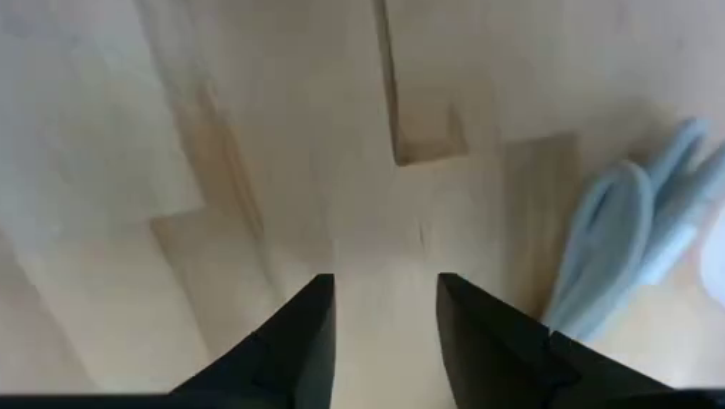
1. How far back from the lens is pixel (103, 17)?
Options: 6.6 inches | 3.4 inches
3.4 inches
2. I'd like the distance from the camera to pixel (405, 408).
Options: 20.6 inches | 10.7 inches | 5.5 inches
5.5 inches
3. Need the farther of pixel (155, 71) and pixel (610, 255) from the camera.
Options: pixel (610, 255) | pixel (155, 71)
pixel (610, 255)
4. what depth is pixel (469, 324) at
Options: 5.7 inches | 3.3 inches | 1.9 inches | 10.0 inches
3.3 inches
